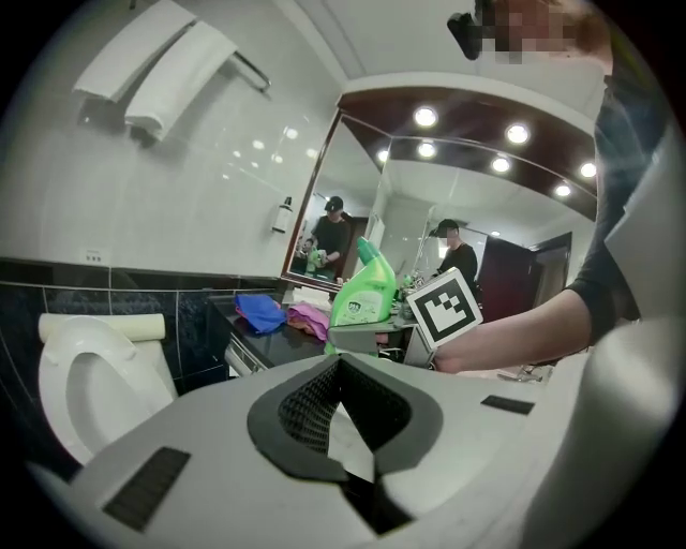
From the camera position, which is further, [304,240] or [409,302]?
[304,240]

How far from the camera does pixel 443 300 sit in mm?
142

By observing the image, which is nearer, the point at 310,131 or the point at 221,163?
the point at 221,163

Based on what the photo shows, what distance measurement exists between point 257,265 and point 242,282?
102 mm

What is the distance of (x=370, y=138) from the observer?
3.029 feet

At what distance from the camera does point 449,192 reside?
151.3 centimetres

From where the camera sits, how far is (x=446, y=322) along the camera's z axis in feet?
0.453

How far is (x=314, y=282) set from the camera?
2.908ft

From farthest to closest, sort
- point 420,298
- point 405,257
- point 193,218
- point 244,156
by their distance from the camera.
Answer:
1. point 405,257
2. point 244,156
3. point 193,218
4. point 420,298

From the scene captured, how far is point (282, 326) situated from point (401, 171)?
178.0 cm

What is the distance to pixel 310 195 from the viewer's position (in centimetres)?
80.8

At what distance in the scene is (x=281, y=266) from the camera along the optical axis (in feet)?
2.665

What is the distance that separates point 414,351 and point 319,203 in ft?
2.937

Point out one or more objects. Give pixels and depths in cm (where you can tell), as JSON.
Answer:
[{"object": "bottle", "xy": [363, 297], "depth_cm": 21.7}, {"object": "bowl", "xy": [75, 376]}]

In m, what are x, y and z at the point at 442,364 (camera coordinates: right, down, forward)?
(0.122, 0.110, 0.156)

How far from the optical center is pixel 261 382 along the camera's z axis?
71 mm

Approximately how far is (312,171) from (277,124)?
0.973 ft

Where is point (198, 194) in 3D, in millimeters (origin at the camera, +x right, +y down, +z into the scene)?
(-447, -244, 396)
